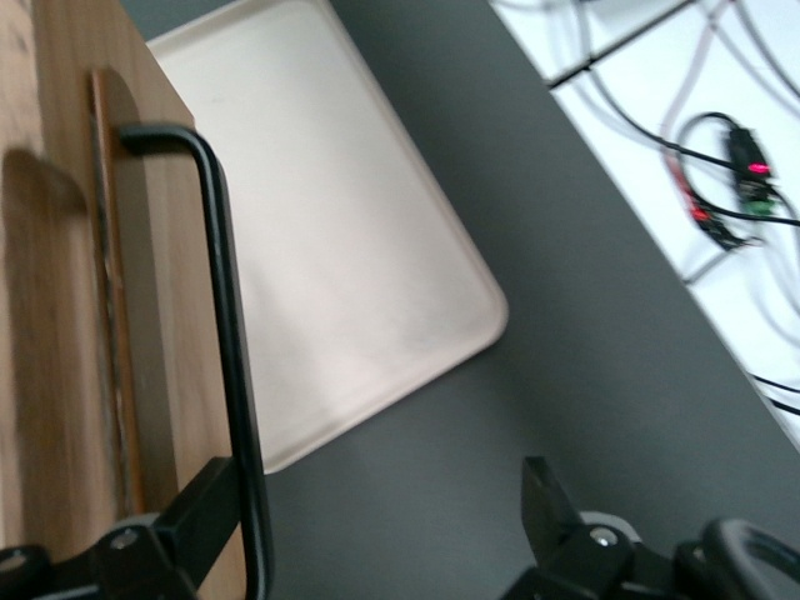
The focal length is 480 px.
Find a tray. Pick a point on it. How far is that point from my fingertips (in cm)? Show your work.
Where the fingertips would meet: at (375, 466), depth ≈ 15.5 cm
Tray: at (370, 294), depth ≈ 42.9 cm
Forward = object depth - fingertip depth = 42.9 - 15.5 = 27.4 cm
Right of the fingertips ≈ -2.2 cm
Down from the fingertips ≈ -5.9 cm
Distance = √(forward² + right² + down²) = √(27.4² + (-2.2)² + (-5.9)²) = 28.1 cm
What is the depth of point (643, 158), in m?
0.478
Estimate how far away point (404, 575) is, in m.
0.403
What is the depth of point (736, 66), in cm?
49.7
